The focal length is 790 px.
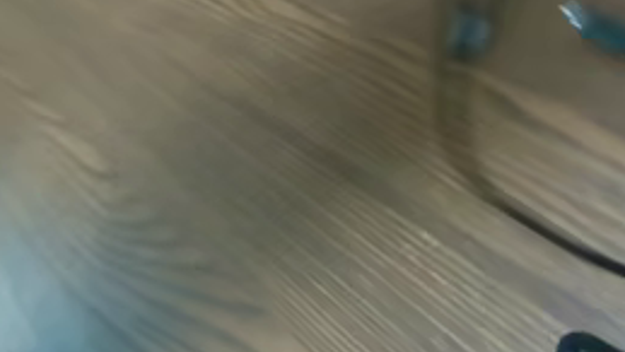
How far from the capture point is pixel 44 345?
0.524 metres

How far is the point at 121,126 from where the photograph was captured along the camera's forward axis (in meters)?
0.567

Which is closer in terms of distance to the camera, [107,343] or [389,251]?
[389,251]

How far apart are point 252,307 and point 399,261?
0.293ft

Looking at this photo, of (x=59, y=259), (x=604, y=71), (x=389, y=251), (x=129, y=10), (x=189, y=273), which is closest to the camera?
(x=604, y=71)

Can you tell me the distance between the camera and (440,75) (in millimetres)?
418

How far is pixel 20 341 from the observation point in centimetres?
54.2

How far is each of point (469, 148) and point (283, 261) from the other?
0.116m

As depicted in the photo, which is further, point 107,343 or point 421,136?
point 107,343

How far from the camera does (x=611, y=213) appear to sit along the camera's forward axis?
34.5cm

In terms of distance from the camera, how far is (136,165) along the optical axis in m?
0.537

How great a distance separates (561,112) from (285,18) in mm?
197

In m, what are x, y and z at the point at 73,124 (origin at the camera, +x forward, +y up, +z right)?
(0.606, 0.041, -0.191)

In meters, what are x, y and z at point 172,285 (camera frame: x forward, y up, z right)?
(0.476, -0.066, -0.086)

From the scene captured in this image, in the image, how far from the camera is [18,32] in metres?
0.730

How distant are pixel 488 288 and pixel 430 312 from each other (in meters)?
0.029

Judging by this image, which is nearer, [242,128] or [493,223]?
[493,223]

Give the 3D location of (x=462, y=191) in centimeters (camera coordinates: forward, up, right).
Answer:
(38.7, -0.6, 6.8)

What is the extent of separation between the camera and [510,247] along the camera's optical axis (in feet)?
1.197

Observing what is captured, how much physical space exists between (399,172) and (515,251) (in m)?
0.074

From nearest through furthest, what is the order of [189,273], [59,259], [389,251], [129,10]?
1. [389,251]
2. [189,273]
3. [59,259]
4. [129,10]

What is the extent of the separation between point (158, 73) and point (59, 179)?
0.381 feet

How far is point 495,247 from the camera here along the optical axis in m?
0.369
